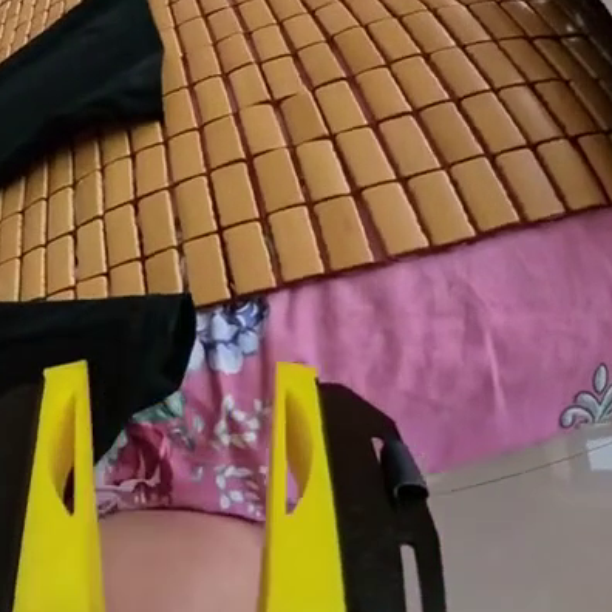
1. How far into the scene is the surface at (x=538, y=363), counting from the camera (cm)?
Relative to the camera, the surface at (x=538, y=363) sits at a depth of 17.9 centimeters.
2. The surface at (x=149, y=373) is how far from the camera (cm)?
The distance from the camera to the surface at (x=149, y=373) is 19.0 centimeters.
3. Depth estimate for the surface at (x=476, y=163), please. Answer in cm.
From the viewpoint of this photo, the surface at (x=476, y=163) is 20.3 centimeters away.
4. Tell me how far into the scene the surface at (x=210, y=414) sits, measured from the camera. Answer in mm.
The surface at (x=210, y=414) sits 187 millimeters from the camera.
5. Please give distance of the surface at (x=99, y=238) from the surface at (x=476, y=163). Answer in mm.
The direct distance between the surface at (x=99, y=238) and the surface at (x=476, y=163) works out to 204 millimeters.
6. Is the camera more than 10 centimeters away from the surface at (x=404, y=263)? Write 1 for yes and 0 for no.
1
